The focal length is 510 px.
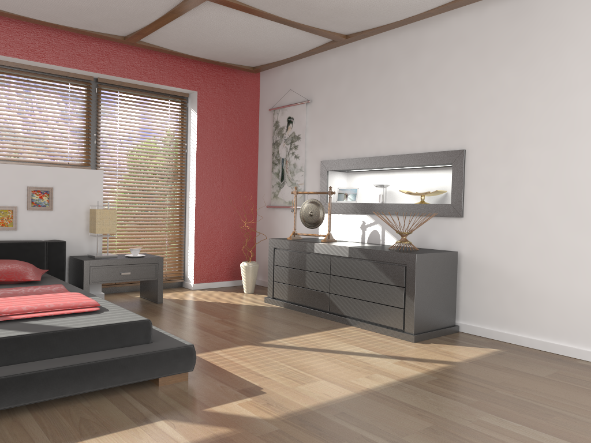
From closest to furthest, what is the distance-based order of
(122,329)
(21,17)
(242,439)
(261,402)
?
(242,439) < (261,402) < (122,329) < (21,17)

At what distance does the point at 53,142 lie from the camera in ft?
15.4

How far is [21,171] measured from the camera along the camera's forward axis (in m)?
4.28

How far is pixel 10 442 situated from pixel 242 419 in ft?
2.87

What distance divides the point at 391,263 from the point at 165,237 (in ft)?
8.82

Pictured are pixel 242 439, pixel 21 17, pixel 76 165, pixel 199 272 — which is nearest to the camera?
pixel 242 439

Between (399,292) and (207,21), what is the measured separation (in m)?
2.56

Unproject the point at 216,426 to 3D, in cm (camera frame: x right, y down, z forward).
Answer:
(-32, 84, 209)

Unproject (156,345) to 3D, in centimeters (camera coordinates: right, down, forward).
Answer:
(-70, 63, 258)

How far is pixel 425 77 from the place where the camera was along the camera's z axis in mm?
4123

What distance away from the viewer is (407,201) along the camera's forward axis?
457 centimetres

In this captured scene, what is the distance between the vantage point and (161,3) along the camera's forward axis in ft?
12.2

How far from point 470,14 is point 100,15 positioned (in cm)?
279

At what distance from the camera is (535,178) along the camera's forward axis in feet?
11.3

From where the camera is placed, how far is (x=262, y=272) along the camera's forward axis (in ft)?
19.2

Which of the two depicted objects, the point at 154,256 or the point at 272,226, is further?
the point at 272,226

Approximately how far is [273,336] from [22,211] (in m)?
2.43

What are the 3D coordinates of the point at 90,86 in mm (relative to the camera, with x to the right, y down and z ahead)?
(-1956, -1289, 4894)

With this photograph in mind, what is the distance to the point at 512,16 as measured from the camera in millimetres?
3563

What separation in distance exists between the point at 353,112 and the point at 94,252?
107 inches

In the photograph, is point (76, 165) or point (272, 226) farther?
point (272, 226)

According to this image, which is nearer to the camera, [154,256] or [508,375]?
[508,375]

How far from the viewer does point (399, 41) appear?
433 centimetres
